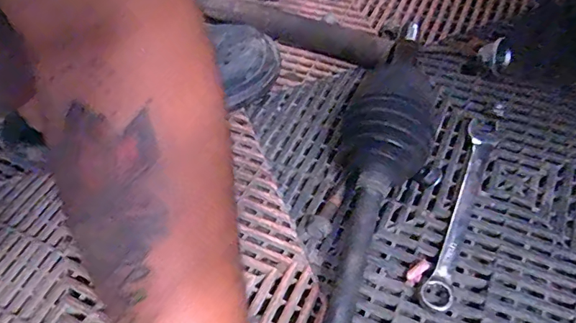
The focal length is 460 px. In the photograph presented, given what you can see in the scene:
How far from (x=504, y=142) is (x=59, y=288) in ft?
1.40

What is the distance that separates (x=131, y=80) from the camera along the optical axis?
19.1 centimetres

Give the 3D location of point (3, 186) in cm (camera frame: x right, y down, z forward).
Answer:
(-27.1, 2.4, 44.7)

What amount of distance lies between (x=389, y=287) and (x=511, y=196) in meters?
0.14

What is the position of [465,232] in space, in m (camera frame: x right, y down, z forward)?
(0.153, 0.061, 0.397)

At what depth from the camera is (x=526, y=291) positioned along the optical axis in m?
0.36

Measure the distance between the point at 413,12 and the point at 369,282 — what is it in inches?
14.64

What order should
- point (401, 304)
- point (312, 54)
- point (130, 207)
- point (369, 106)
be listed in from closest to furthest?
point (130, 207) → point (401, 304) → point (369, 106) → point (312, 54)

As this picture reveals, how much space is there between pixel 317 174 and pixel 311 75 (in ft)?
0.45

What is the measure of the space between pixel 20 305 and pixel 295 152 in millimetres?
280

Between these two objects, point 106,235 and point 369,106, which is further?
point 369,106

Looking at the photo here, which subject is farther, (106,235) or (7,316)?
(7,316)

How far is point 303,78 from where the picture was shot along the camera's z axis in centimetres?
53.1

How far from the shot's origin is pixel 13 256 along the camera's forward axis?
42.9cm

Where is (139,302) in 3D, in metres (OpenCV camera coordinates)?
(-0.061, 0.059, 0.194)

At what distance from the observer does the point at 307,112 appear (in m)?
0.50

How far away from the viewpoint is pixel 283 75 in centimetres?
53.7

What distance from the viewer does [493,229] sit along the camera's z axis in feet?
1.30

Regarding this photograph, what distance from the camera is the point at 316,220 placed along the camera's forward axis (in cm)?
40.7

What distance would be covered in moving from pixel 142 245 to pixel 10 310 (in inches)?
11.40

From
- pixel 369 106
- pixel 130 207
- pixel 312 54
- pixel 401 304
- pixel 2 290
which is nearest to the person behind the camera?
pixel 130 207

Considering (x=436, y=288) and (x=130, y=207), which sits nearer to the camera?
(x=130, y=207)

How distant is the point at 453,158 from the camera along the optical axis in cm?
44.8
